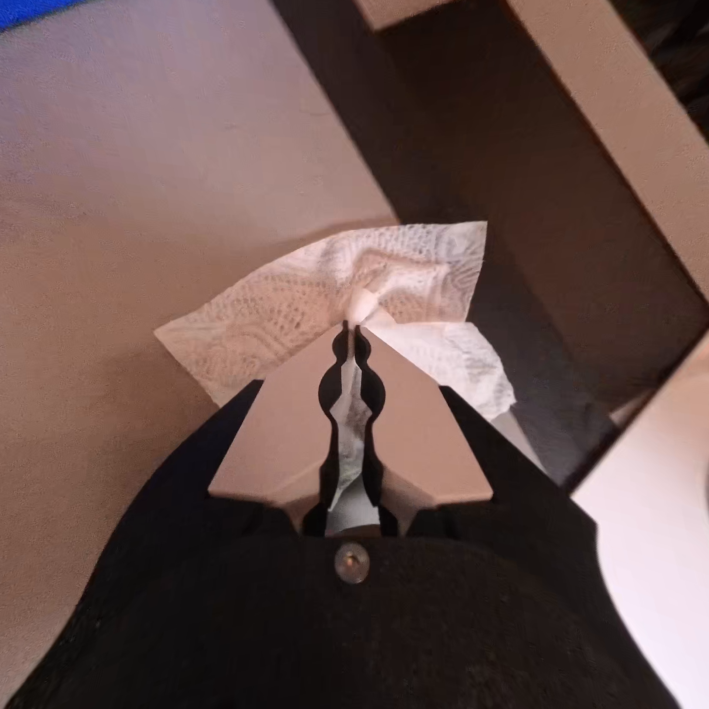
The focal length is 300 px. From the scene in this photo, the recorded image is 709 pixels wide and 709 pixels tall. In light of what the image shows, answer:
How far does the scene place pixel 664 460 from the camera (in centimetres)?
15.4

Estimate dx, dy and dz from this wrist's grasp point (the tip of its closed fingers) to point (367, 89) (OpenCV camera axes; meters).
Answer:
(0.008, -0.140, 0.021)

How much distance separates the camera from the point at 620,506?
0.492 ft

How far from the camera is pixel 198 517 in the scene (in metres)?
0.06

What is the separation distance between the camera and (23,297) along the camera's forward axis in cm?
14.6

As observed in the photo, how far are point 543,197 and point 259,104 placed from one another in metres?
0.17

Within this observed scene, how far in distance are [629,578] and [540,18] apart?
1.068 feet

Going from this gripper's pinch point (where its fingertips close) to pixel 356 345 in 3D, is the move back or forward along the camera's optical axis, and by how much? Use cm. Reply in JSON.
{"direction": "back", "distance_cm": 2.7}

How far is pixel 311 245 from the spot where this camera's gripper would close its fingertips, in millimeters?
47

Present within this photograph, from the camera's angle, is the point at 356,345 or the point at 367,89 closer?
the point at 356,345

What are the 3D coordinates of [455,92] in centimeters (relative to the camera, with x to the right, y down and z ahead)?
(6.0, -15.6, 17.7)

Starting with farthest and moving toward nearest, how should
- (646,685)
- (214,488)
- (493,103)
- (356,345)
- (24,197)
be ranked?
1. (493,103)
2. (24,197)
3. (356,345)
4. (214,488)
5. (646,685)

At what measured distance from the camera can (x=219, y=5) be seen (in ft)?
0.57

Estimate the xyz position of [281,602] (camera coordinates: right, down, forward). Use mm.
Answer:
(-11, 38, 45)

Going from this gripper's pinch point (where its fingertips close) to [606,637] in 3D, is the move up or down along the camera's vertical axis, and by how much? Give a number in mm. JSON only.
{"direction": "down", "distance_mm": 57}

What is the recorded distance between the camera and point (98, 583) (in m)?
0.05

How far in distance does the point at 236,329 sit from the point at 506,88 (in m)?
0.21

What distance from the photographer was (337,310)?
0.15m

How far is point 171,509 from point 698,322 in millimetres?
262

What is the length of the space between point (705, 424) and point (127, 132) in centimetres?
34.7

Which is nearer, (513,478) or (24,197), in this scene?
(513,478)

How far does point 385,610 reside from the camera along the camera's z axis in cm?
4.4

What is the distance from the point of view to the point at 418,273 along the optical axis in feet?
0.50

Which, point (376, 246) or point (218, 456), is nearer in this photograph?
point (218, 456)

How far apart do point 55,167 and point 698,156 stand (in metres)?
0.37

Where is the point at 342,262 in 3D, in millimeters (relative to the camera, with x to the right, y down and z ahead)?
(-6, -48, 153)

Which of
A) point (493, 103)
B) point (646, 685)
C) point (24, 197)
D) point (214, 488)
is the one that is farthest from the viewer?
point (493, 103)
